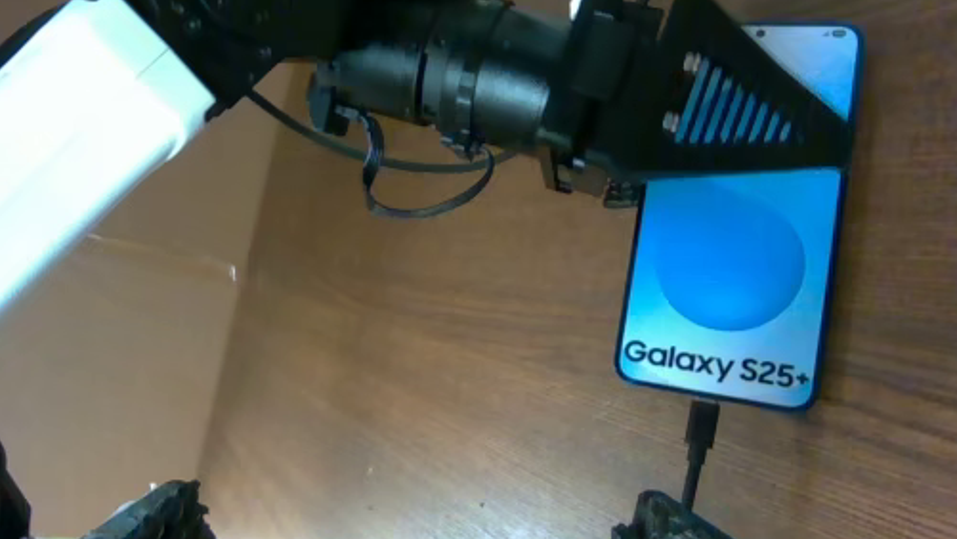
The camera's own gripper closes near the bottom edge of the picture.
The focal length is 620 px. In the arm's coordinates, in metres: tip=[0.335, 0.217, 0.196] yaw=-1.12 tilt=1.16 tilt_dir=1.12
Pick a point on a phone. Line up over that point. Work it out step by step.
Phone: pixel (726, 299)
Spot straight below the gripper: (930, 530)
Error right in the picture ≈ -0.041 m
Error up in the picture ≈ 0.090 m
Picture right, in the arm's axes = (cos(yaw), sin(yaw)) = (cos(-1.12), sin(-1.12)) = (0.436, -0.900)
Picture up, in the arm's axes = (-sin(yaw), cos(yaw)) = (0.900, 0.436)
Move = error right × picture right + error up × picture up = -0.041 × (0.436, -0.900) + 0.090 × (0.900, 0.436) = (0.063, 0.076) m
Goal = tip + move = (0.335, 0.217) + (0.063, 0.076) = (0.398, 0.293) m
Distance to move = √(0.063² + 0.076²) = 0.099 m
Lined up already (within 0.02 m)? 0.099 ≥ 0.02, so no
